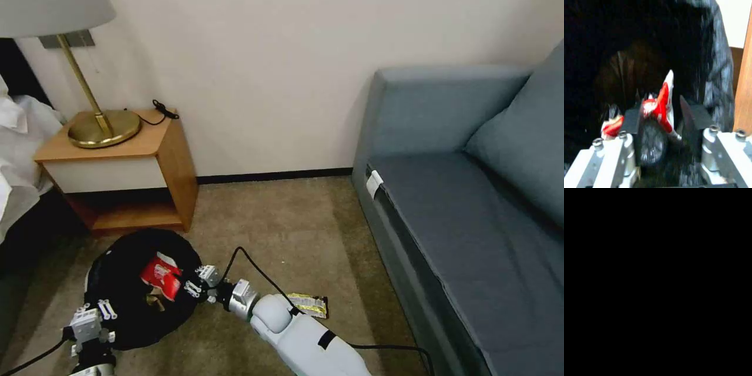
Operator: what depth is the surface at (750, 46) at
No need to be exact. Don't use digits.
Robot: three hundred seventy-four millimetres
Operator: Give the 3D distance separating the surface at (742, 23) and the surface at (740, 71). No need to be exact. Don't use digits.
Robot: one hundred three millimetres
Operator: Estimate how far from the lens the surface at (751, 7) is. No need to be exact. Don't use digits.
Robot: three hundred forty-four millimetres
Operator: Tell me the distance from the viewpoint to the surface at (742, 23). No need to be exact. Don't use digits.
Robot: three hundred sixty-six millimetres
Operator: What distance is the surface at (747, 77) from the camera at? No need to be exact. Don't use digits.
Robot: four hundred ten millimetres
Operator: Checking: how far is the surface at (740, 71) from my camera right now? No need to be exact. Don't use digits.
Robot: three hundred ninety-six millimetres
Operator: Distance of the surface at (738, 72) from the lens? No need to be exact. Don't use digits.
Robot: three hundred ninety-nine millimetres
